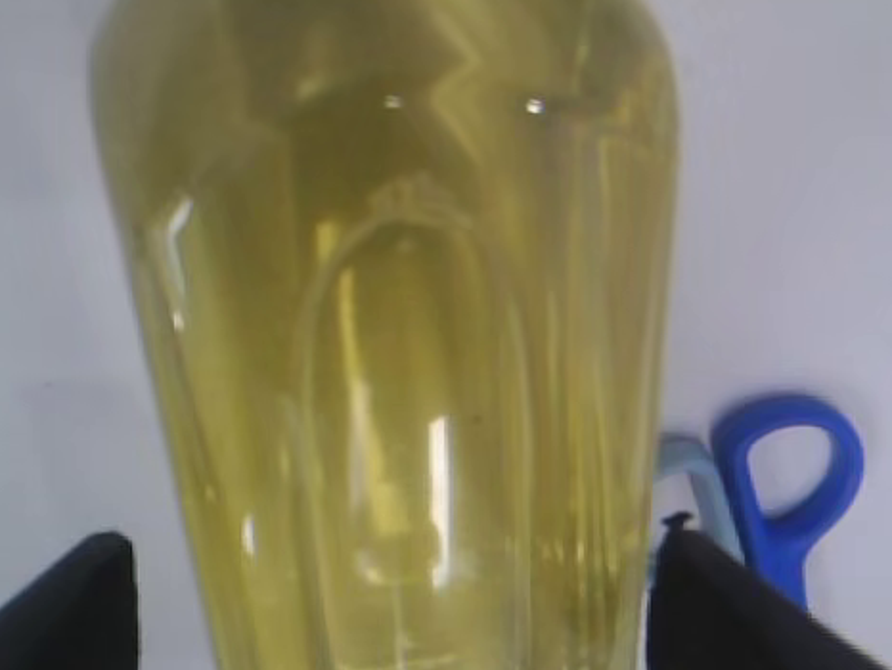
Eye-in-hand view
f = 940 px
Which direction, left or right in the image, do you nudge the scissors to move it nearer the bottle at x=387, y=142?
Left.

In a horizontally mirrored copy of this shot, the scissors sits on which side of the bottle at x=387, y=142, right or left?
Left.

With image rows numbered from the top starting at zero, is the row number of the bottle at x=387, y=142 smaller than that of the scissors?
Yes.

